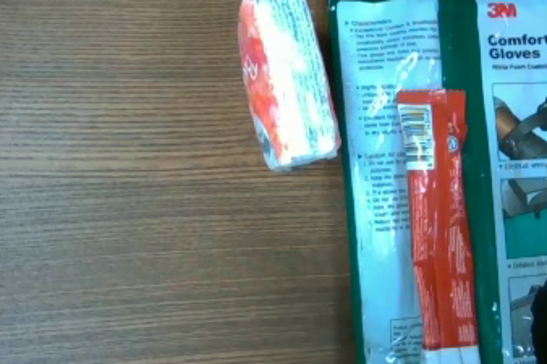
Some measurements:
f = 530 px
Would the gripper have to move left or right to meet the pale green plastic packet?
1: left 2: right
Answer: 2
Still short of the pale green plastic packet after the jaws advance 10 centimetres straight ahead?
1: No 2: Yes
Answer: 2
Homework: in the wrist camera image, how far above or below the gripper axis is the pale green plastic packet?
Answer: 0.5 centimetres up.
